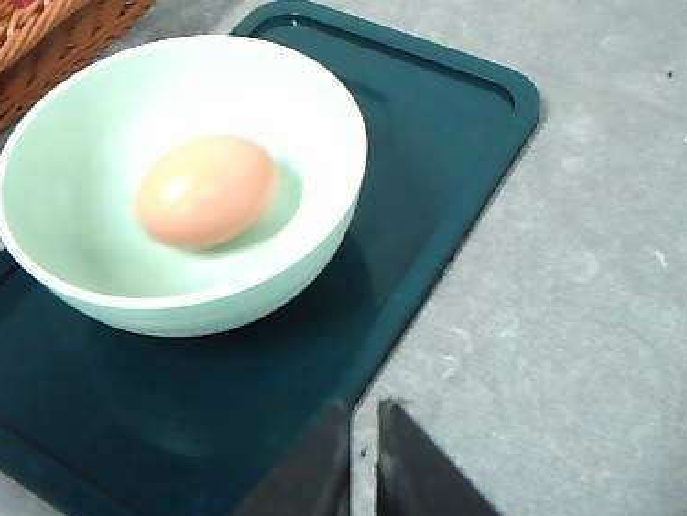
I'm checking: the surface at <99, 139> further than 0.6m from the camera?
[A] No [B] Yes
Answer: A
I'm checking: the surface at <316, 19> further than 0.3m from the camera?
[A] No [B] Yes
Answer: B
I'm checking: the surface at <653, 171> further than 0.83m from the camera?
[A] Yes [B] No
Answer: B
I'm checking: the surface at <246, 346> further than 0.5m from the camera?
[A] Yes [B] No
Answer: B
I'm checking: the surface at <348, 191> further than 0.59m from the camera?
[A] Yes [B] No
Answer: B
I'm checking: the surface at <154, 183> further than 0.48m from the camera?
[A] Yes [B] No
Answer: B
